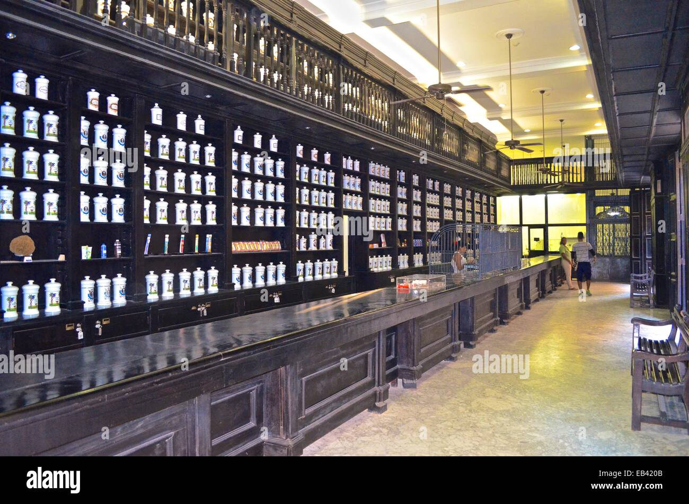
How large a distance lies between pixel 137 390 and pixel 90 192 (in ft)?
10.0

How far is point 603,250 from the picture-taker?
1561 centimetres

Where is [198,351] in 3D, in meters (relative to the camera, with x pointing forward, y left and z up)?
(2.41, 0.72, -0.49)

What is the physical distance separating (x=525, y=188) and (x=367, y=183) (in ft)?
30.8

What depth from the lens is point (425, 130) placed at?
923cm

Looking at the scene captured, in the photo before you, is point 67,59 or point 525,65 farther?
point 525,65

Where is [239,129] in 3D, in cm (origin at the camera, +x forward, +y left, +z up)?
(570, 122, 143)

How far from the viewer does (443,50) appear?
8.46 m

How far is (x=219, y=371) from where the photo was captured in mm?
2312

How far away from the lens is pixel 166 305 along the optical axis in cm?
461

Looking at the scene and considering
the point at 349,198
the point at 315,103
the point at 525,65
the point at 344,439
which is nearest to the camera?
the point at 344,439

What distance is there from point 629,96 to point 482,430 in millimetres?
3809

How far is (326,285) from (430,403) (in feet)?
10.1

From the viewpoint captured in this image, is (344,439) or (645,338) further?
(645,338)

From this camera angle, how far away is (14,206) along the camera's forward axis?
3949 mm

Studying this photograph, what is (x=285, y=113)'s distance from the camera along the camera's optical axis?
5449 mm

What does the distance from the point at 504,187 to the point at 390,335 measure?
11255mm

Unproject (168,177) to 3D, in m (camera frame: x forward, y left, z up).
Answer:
(5.19, 1.86, 0.79)

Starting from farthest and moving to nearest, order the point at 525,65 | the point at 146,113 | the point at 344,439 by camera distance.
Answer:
the point at 525,65 > the point at 146,113 > the point at 344,439

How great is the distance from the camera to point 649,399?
4.30m

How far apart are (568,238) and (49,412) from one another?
1706cm

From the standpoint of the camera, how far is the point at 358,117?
6.84 meters

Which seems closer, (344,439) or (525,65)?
(344,439)
